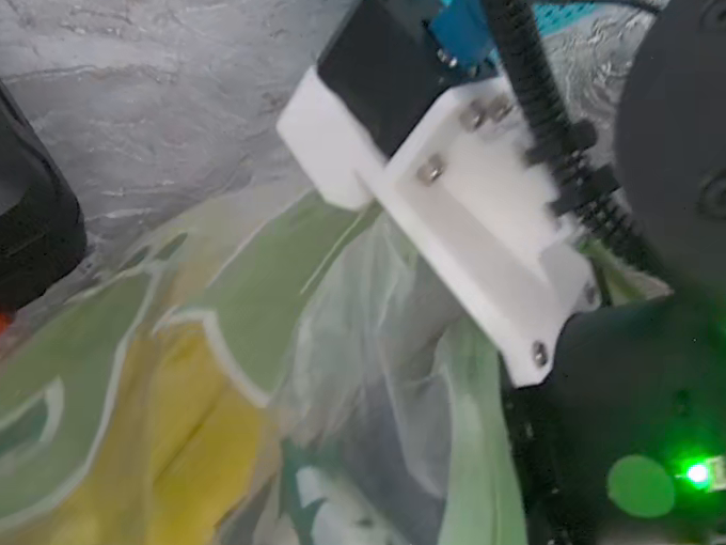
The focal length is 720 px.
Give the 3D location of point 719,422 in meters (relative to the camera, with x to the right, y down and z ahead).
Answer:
(0.074, 0.029, 0.135)

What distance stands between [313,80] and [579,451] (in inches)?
3.92

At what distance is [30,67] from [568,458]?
40.6 cm

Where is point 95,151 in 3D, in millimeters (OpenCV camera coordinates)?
(-138, -61, 434)

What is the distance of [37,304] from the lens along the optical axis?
397 mm

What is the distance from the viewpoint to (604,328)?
155 mm

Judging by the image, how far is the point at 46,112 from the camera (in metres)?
0.446

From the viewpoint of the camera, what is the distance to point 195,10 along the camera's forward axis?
1.556 ft

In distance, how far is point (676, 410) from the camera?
0.140 meters

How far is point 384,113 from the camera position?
161 mm

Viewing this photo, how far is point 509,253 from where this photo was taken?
0.546ft

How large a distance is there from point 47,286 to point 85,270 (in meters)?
0.019

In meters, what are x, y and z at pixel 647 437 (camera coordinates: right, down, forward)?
(0.061, 0.033, 0.144)

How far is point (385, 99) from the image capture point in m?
0.160

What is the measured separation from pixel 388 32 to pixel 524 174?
0.042m

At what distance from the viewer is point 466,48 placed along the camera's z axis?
155mm
